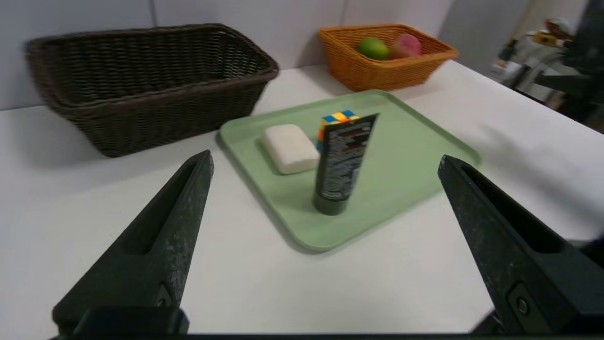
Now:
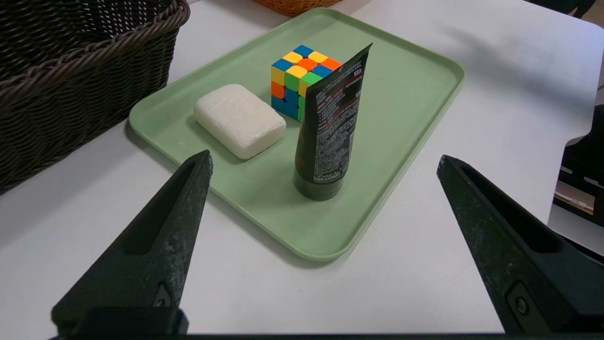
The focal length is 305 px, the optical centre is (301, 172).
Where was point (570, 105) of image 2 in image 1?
[583, 213]
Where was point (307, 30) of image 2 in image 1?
[363, 103]
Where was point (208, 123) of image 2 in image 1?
[268, 144]
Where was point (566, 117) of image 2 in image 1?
[574, 221]
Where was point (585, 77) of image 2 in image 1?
out of view
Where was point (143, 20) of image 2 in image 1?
[251, 72]
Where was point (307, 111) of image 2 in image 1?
[324, 143]
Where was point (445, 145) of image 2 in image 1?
[443, 209]
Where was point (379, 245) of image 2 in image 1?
[357, 256]
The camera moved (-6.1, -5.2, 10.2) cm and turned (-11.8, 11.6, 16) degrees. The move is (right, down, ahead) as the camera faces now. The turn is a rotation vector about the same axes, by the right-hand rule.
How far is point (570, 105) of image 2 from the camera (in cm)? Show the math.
Same point in image 1: (583, 213)
Lens distortion: small
Without the rotation = (583, 213) rotated by (11.8, -11.6, -16) degrees = (482, 88)
Parallax in x = 482 - 570 = -88 px
Pixels from centre = 482 - 301 = 181 px
Depth = (focal length · move right - pixels from centre · move ahead) / parallax = (305 · (-6.1) - 181 · 10.2) / (-88) = (-1860.5 - 1846.2) / (-88) = -3706.7 / (-88) = 42.1 cm
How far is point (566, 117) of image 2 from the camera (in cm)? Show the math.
Same point in image 1: (574, 221)
Lens distortion: small
Without the rotation = (574, 221) rotated by (11.8, -11.6, -16) degrees = (476, 97)
Parallax in x = 476 - 566 = -90 px
Pixels from centre = 476 - 301 = 175 px
Depth = (focal length · move right - pixels from centre · move ahead) / parallax = (305 · (-6.1) - 175 · 10.2) / (-90) = (-1860.5 - 1785) / (-90) = -3645.5 / (-90) = 40.5 cm
